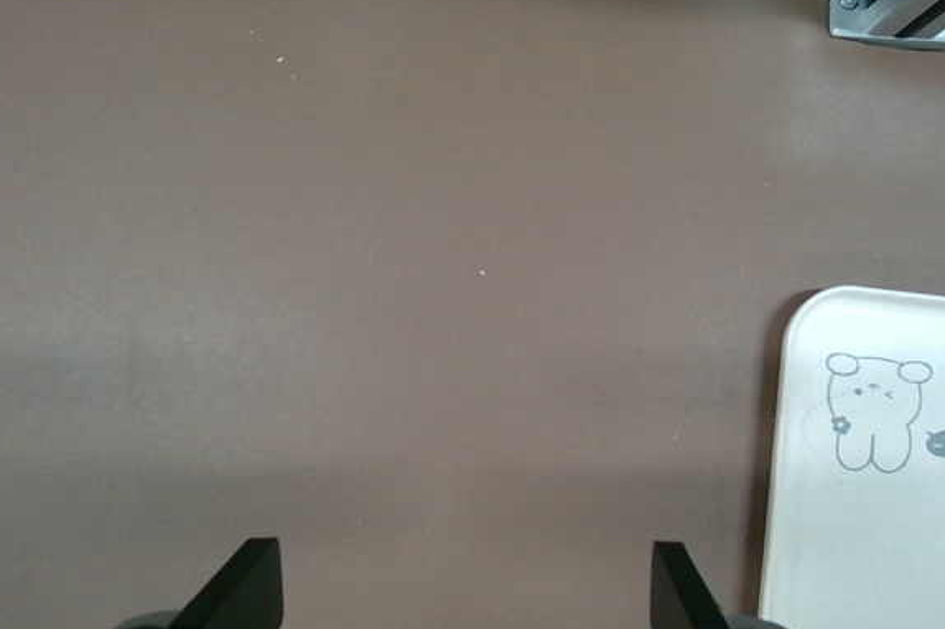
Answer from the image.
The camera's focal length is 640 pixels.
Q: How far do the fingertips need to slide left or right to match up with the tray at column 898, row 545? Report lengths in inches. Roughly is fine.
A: 9 in to the right
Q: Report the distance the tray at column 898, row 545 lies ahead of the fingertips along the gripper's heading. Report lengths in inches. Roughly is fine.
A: ~7 in
